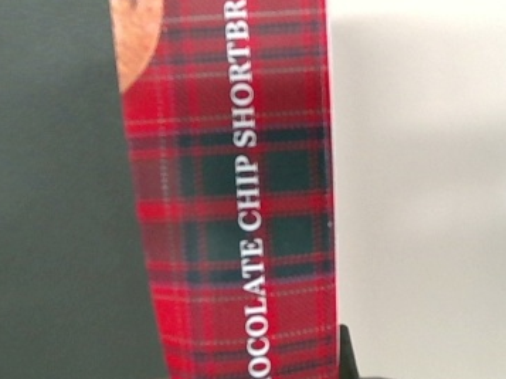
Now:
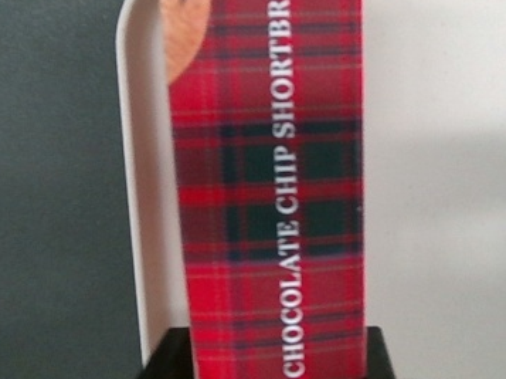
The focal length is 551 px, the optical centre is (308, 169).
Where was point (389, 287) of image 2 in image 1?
[347, 183]
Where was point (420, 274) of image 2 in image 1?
[368, 172]
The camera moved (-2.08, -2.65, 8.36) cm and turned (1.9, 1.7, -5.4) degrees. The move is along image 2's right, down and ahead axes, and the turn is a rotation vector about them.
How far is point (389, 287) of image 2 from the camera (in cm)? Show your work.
In image 1: (347, 183)
Lens distortion: small
With the camera's turn undone = (347, 183) rotated by (-1.9, -1.7, 5.4) degrees = (328, 204)
Parallax in y = 204 - 287 = -83 px
Pixels from centre = 204 - 169 = 35 px
Depth = (focal length * move down - pixels from centre * move ahead) / parallax = (551 * (-2.65) - 35 * 8.36) / (-83) = (-1460.15 - 292.6) / (-83) = -1752.75 / (-83) = 21.1 cm
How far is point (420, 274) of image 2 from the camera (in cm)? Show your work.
In image 1: (368, 172)
Lens distortion: small
With the camera's turn undone = (368, 172) rotated by (-1.9, -1.7, 5.4) degrees = (350, 195)
Parallax in y = 195 - 274 = -79 px
Pixels from centre = 195 - 169 = 26 px
Depth = (focal length * move down - pixels from centre * move ahead) / parallax = (551 * (-2.65) - 26 * 8.36) / (-79) = (-1460.15 - 217.36) / (-79) = -1677.51 / (-79) = 21.2 cm
